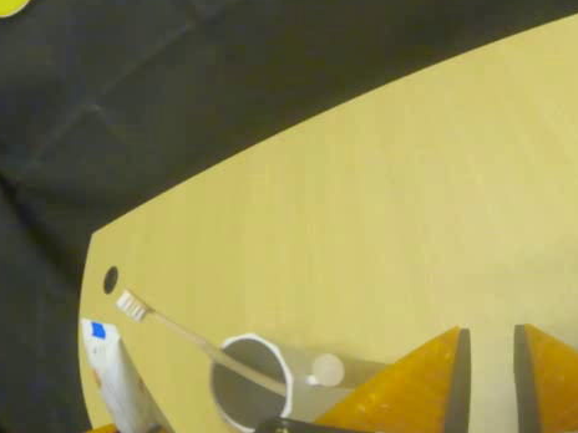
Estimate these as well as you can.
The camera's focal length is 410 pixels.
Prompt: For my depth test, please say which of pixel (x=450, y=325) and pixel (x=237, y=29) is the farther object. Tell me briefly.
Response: Pixel (x=237, y=29), by depth.

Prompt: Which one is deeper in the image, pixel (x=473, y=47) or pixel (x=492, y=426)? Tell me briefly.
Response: pixel (x=473, y=47)

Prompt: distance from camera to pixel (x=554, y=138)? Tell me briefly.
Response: Maybe 31.5 cm.

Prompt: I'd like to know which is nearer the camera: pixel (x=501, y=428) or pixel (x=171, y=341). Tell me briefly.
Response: Pixel (x=501, y=428), by the look of it.

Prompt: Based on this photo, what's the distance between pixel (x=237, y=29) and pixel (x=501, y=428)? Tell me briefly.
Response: My estimate is 62.4 cm.

